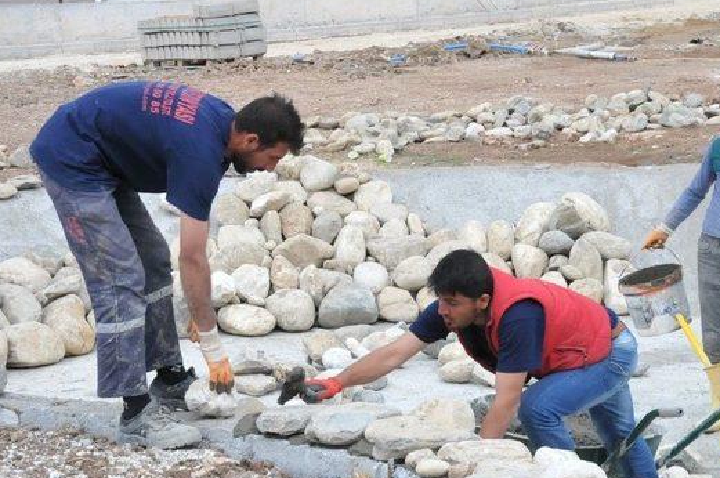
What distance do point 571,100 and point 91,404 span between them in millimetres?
8369

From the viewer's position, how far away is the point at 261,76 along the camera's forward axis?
55.3 feet

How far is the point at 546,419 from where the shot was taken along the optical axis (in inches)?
201

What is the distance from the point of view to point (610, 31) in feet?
71.4

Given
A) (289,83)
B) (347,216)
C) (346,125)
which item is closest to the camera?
(347,216)

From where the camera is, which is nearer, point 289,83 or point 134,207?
point 134,207

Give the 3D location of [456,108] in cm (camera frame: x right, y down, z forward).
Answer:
(95, -128, 1374)

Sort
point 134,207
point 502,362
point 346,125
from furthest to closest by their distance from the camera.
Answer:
point 346,125 → point 134,207 → point 502,362

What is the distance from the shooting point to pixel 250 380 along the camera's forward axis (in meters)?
7.10

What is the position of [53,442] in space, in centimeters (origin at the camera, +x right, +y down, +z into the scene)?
(-128, 85, 592)

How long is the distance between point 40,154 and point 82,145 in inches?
7.8

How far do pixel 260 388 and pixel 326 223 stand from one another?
8.98 ft

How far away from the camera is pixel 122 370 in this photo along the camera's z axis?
559cm

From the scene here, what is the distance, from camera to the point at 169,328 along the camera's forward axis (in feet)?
19.9

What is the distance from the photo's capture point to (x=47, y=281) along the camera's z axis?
29.6 ft

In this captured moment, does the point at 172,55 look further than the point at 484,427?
Yes

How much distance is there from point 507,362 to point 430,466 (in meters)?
0.47

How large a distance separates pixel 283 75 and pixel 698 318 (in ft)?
29.1

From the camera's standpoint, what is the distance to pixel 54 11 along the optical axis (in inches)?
873

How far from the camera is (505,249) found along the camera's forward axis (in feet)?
30.7

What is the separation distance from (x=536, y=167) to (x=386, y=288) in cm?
196

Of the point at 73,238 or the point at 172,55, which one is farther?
the point at 172,55

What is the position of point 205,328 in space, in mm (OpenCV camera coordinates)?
(-598, 344, 5447)
